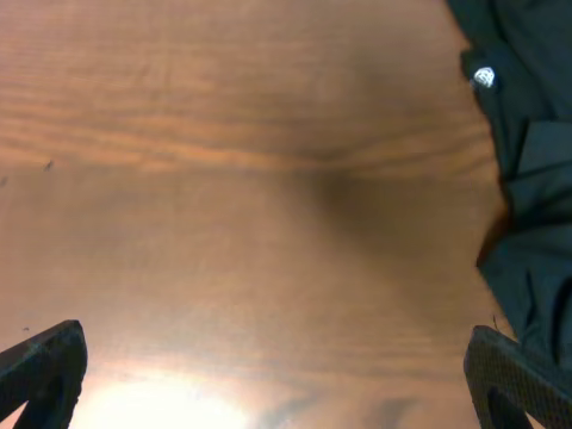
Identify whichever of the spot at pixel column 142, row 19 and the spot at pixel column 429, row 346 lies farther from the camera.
spot at pixel column 142, row 19
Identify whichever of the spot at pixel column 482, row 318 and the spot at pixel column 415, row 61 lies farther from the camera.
spot at pixel column 415, row 61
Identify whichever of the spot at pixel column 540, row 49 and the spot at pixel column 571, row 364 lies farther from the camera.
spot at pixel column 540, row 49
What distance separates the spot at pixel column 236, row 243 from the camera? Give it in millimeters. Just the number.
322
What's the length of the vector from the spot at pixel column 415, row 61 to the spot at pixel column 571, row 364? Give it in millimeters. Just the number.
285
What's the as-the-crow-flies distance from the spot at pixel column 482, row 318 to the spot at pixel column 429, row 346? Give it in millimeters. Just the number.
50
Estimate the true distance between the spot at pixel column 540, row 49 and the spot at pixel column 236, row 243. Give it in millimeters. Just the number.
318
